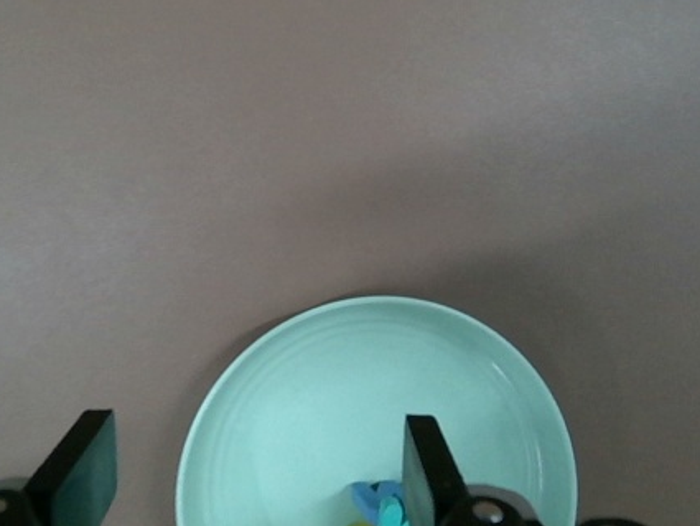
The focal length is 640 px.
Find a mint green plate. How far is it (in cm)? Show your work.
Pixel: (300, 419)
Endpoints: (176, 497), (548, 391)
Apparent span = √((548 - 176)² + (497 - 391)²) = 387 px
Physical span ≈ 19.1 cm
Distance = focal length · physical span / apparent span = 640 · 19.1 / 387 = 31.6 cm
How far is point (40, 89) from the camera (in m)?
0.333
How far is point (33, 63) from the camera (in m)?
0.333
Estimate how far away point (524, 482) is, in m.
0.336
